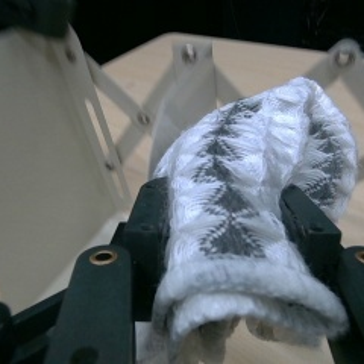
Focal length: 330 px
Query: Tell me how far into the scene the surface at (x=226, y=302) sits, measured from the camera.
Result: 61 millimetres
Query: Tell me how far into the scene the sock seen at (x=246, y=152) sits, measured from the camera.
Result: 86 millimetres
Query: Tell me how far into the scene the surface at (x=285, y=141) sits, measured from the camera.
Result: 91 millimetres
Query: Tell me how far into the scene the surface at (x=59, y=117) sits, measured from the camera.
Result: 246 millimetres
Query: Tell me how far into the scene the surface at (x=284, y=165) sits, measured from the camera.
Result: 90 millimetres
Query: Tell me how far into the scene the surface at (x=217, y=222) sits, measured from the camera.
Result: 72 millimetres
